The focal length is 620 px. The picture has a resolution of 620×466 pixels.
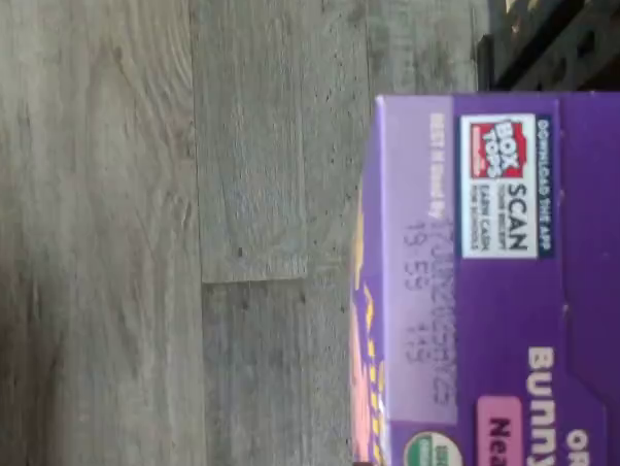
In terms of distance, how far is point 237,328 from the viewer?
0.49 meters

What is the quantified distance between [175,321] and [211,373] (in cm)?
5.0

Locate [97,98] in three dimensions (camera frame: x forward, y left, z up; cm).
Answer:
(50.9, 17.1, 10.8)

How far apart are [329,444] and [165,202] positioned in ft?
0.75

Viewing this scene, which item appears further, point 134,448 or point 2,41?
point 2,41

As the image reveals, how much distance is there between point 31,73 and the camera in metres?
0.51

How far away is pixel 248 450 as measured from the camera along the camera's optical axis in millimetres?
479

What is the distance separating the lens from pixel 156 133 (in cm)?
50.6

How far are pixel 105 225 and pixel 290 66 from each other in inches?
7.69

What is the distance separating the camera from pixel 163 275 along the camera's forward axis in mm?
494

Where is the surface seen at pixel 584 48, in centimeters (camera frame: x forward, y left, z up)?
(30.0, -13.2, 8.8)

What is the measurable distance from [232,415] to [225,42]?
297 millimetres

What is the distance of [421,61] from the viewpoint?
1.658 feet

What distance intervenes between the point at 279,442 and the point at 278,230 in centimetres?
16.5

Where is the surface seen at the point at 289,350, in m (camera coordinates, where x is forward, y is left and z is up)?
(0.485, 0.016, -0.092)

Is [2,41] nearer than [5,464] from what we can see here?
No

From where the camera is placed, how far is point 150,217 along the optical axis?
0.50 m

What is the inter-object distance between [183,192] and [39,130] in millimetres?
126

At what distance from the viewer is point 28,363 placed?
0.49m

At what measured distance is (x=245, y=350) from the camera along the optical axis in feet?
1.60
